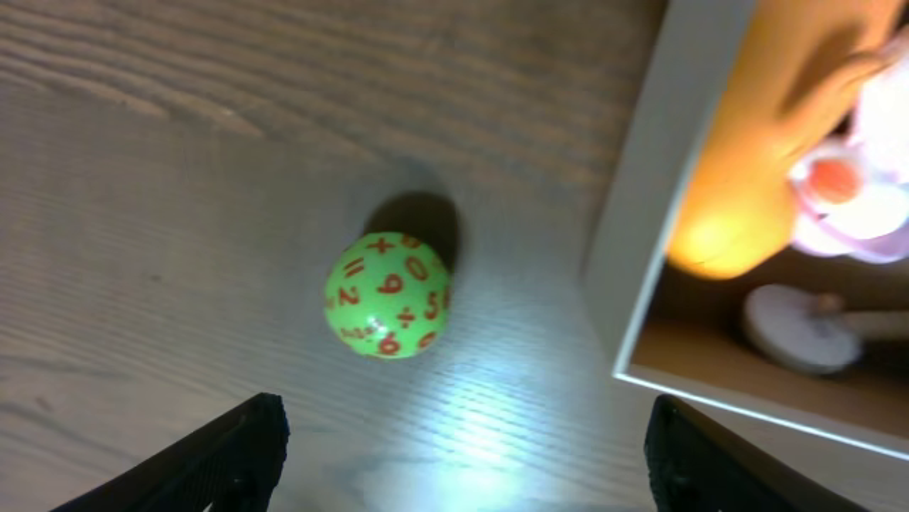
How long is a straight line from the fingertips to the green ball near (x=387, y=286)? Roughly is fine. 12 centimeters
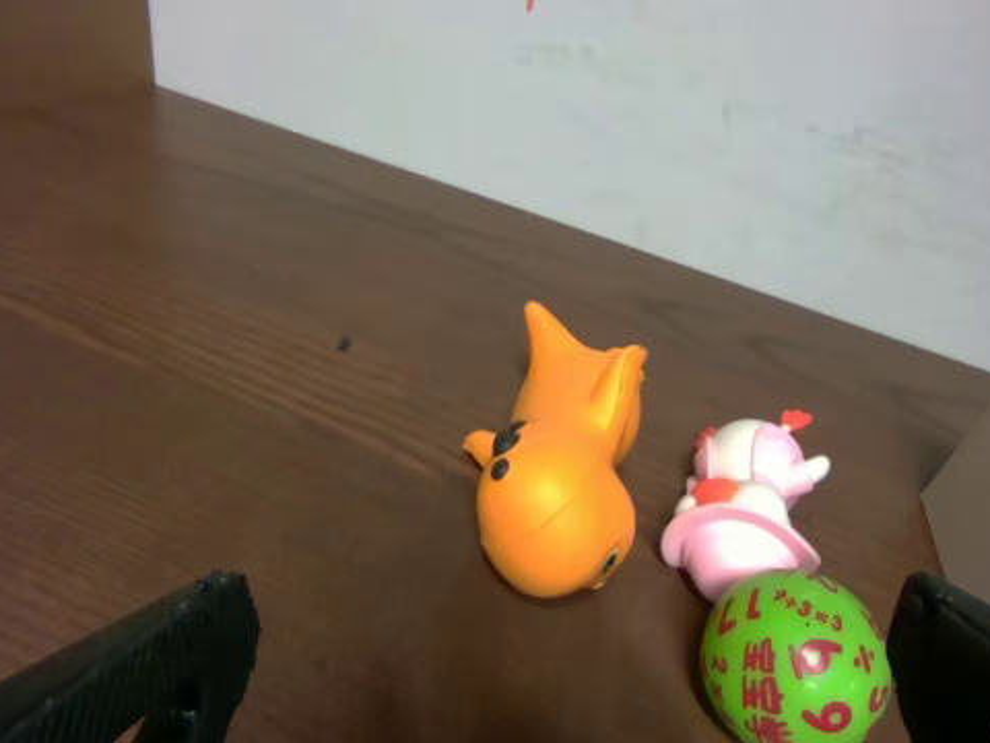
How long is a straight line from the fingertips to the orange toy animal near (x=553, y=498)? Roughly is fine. 16 centimeters
